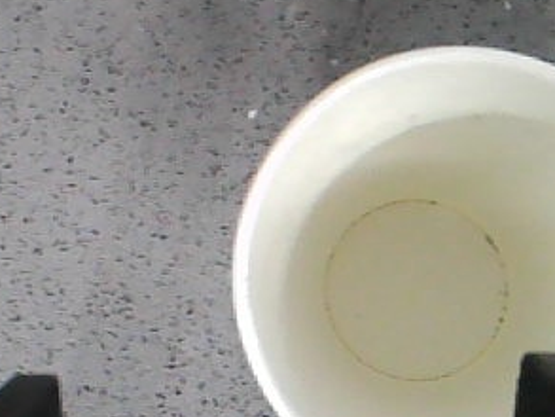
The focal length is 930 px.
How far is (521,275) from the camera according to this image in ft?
0.936

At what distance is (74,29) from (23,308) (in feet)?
0.327

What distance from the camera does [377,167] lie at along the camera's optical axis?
10.33 inches

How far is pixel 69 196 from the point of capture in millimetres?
324

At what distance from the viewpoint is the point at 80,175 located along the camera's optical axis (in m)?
0.325

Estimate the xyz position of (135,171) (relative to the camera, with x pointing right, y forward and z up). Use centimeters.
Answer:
(-4.9, 32.3, 1.3)

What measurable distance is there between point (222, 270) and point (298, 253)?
8.6 centimetres

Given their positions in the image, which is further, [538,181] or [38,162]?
[38,162]

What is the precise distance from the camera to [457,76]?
0.647 ft

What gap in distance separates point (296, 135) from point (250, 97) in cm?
13.8

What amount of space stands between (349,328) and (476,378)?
0.152ft

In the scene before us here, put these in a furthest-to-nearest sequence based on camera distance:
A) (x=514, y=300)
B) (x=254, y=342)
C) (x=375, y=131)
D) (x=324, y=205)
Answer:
(x=514, y=300) > (x=324, y=205) > (x=375, y=131) > (x=254, y=342)

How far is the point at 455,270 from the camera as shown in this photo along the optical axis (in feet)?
1.017

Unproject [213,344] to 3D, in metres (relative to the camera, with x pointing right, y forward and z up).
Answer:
(-0.021, 0.313, -0.045)

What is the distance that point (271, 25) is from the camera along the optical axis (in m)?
0.327

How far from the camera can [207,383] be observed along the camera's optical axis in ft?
1.023

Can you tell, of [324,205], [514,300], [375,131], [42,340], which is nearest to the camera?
[375,131]

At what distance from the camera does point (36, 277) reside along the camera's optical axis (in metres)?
0.321

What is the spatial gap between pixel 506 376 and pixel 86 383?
0.139m

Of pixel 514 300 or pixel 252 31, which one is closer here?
pixel 514 300

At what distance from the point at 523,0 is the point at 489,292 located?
0.101 m

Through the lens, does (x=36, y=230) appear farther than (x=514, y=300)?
Yes

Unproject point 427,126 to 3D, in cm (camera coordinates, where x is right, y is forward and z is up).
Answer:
(3.7, 23.2, 2.1)
